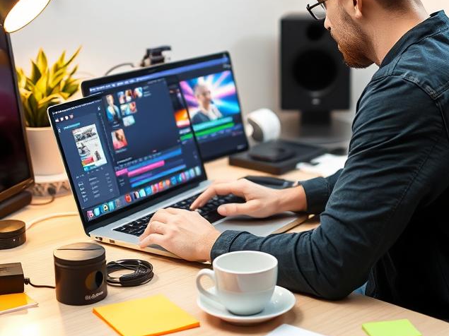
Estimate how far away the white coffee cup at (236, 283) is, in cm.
172.8
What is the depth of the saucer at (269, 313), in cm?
175.5
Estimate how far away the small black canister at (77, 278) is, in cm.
183.9
